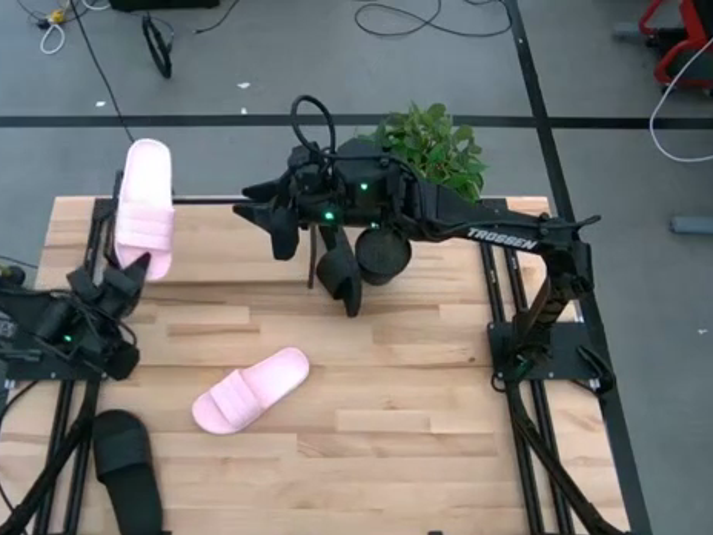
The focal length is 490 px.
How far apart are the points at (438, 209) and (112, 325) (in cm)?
53.7
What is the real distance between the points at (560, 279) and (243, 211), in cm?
44.1
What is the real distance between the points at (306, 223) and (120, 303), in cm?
35.6
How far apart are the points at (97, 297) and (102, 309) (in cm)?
2.2
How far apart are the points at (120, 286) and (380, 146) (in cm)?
44.2
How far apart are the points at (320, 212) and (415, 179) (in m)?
0.13
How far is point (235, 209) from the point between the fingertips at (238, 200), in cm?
2.6
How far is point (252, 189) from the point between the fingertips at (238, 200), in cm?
2.7
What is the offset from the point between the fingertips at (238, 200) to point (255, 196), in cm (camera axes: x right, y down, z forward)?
2.3, -0.9, 1.6
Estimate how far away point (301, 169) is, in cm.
59.6
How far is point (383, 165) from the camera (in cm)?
56.1
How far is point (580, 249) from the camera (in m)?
0.69
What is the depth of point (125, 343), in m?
0.74
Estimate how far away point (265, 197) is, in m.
0.71
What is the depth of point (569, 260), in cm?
64.3
